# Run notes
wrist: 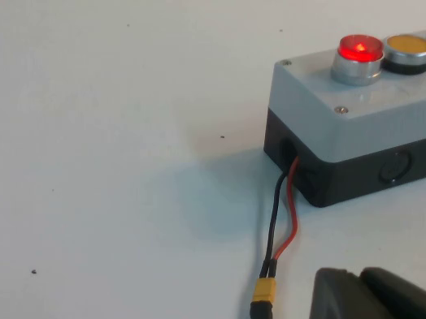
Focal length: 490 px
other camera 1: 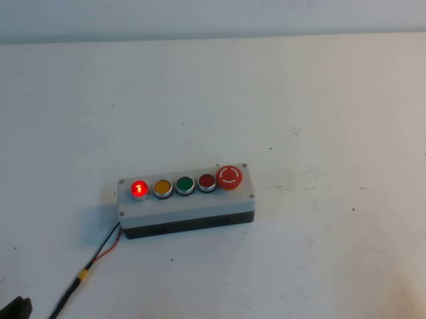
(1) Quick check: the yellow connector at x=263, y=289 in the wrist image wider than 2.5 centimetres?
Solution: no
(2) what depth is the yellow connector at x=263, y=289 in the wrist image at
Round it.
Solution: 26 centimetres.
